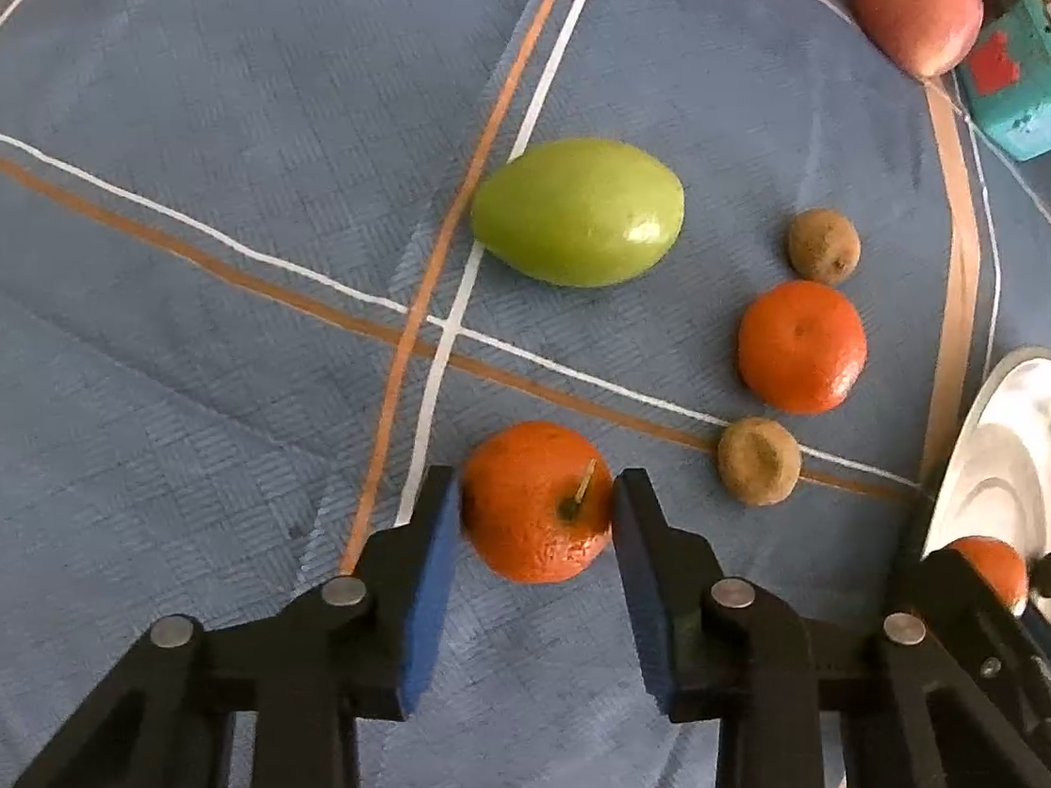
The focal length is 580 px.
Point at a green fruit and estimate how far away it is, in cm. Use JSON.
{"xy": [580, 213], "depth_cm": 12.9}
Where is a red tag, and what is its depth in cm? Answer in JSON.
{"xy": [993, 73], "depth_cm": 24.1}
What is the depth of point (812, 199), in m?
0.188
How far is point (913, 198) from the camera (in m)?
0.206
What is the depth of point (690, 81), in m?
0.182
